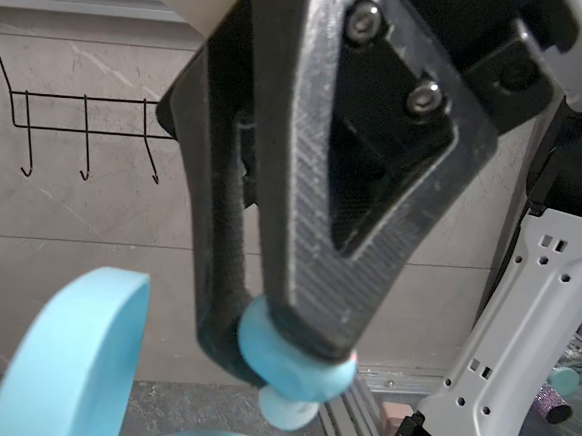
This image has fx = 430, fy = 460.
Could you tell me how far apart pixel (516, 323) and pixel (2, 251) really are? A rough figure will do.
Answer:
The distance is about 623 mm.
Pixel (573, 432) or pixel (581, 271), which one's closer?
Answer:
Pixel (581, 271) is closer to the camera.
Is pixel (331, 69) or pixel (9, 267) the nearer one?
Answer:
It's pixel (331, 69).
what depth is pixel (516, 323) at
A rough figure will do.
Answer:
Estimated at 360 mm.
If you stretched a string from pixel (9, 267) straight to pixel (573, 432), how long would it be? A rough figure will do.
Answer:
It's about 841 mm.
Give me the direct distance from pixel (331, 69) to pixel (302, 17). A rough figure will do.
Answer:
My estimate is 10 mm.
How far away does pixel (302, 17) sit from the point where this was shot? A rough figure will do.
Answer:
Around 83 mm.
Where along the depth axis is pixel (2, 251), counting from the camera? A rough figure will do.
Answer:
Roughly 567 mm.
